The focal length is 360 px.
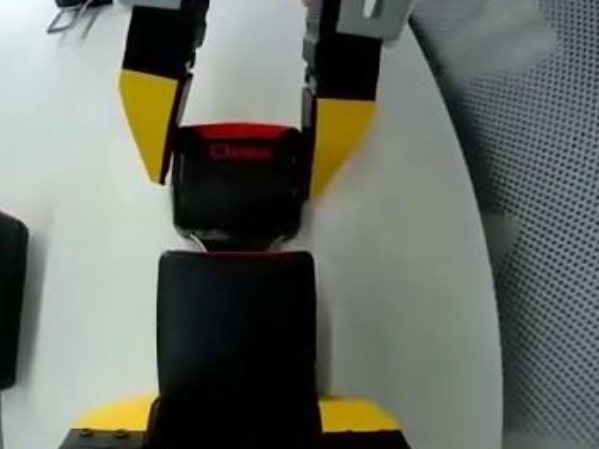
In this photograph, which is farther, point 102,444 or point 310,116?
point 310,116

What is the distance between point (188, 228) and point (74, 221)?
0.056 meters

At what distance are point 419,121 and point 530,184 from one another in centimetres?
7.1

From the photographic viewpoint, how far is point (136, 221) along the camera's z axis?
0.445ft

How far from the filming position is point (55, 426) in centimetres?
10.1

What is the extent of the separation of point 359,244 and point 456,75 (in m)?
0.140

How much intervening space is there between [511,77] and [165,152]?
0.619 feet

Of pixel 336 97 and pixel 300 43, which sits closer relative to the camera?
pixel 336 97

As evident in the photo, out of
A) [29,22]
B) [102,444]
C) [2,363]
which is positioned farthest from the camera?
[29,22]

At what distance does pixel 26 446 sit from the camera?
0.309ft

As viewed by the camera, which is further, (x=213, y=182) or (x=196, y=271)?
(x=213, y=182)

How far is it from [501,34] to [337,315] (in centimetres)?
18.6

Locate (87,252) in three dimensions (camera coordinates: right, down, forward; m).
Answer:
(-0.085, 0.012, 0.128)

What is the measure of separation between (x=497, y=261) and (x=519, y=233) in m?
0.019

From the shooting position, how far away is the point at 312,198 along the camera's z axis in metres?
0.151

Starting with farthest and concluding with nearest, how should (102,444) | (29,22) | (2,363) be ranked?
(29,22), (2,363), (102,444)

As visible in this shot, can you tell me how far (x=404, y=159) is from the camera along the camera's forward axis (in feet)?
0.546

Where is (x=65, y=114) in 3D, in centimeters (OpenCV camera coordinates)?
(-11.5, -5.6, 14.8)

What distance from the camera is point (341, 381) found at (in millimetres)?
128

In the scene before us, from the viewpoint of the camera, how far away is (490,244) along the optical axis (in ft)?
0.600

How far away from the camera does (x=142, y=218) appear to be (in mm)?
136

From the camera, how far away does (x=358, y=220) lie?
15.1cm

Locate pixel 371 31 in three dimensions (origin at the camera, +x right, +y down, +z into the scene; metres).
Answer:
(0.026, -0.062, 0.105)
